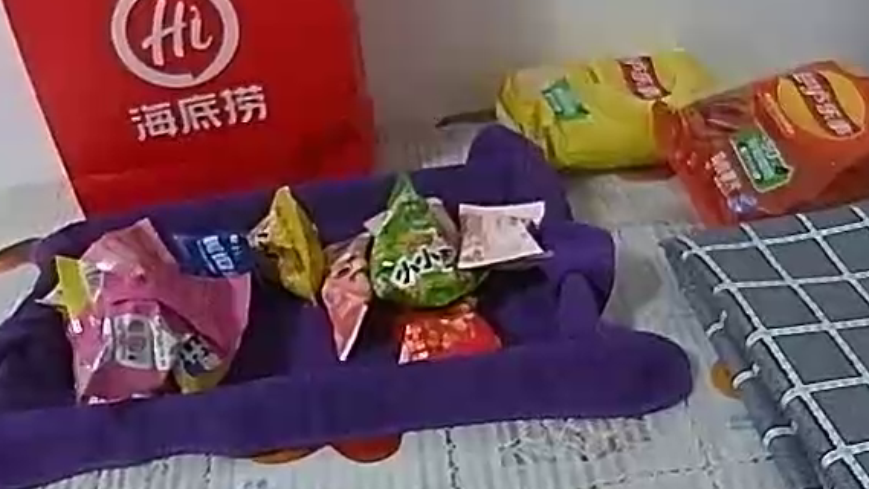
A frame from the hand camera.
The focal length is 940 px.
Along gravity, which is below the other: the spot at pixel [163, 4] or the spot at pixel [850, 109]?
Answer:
the spot at pixel [850, 109]
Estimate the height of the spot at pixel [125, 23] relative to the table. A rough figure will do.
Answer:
16 cm
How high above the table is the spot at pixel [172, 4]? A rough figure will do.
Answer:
17 cm
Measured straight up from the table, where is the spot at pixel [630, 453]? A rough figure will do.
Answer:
0 cm
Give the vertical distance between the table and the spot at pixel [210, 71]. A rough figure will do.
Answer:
11 cm
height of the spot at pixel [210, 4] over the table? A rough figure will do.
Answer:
16 cm
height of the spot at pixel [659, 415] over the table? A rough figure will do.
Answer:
0 cm
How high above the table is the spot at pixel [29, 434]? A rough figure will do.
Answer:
3 cm
